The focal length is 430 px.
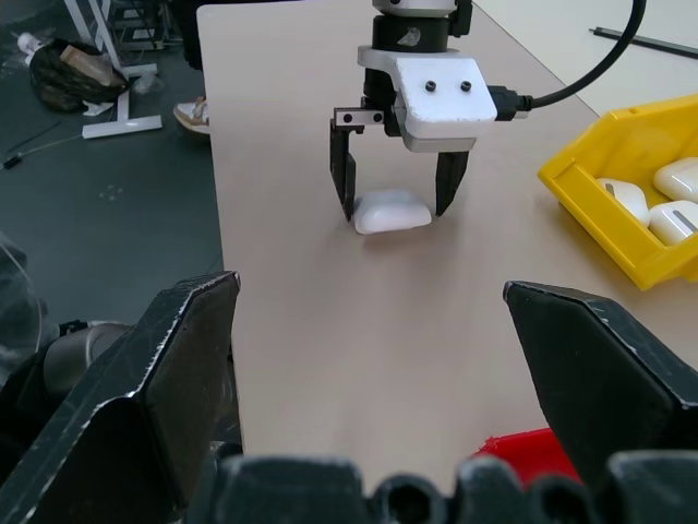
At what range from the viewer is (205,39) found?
1.667 feet

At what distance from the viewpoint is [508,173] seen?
0.361 metres

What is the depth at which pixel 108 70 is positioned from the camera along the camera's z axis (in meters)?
1.479

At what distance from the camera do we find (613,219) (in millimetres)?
277

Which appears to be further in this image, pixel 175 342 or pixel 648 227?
pixel 648 227

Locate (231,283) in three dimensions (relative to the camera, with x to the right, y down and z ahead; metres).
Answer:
(-0.025, 0.005, 0.096)

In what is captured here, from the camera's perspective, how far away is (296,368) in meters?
0.247

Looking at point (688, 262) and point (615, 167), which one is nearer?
point (688, 262)

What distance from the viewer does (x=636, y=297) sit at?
283mm

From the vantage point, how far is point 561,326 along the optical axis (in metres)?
0.078

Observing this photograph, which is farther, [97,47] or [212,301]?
[97,47]

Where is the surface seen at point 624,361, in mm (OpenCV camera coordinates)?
(42, 15, 63)

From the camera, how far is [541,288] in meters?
0.088

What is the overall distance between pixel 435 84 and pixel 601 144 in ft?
0.525

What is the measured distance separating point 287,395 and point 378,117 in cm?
17.5

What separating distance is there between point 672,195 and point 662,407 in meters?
0.355

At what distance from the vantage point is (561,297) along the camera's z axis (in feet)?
0.261

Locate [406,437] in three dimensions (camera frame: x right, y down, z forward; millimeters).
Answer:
(33, 93, 225)

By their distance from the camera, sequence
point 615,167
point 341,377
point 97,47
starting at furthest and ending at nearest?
point 97,47
point 615,167
point 341,377

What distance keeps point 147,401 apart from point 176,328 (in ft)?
0.042

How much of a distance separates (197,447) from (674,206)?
359mm

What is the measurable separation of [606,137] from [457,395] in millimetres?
210

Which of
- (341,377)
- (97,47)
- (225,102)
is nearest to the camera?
(341,377)
